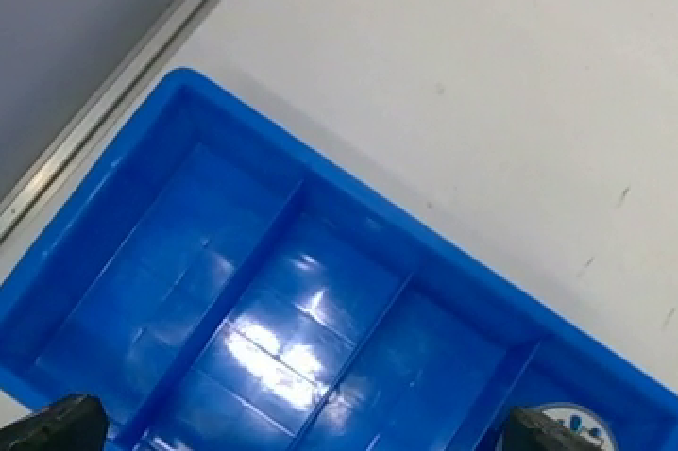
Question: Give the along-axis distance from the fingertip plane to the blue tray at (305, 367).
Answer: 20.1 centimetres more.

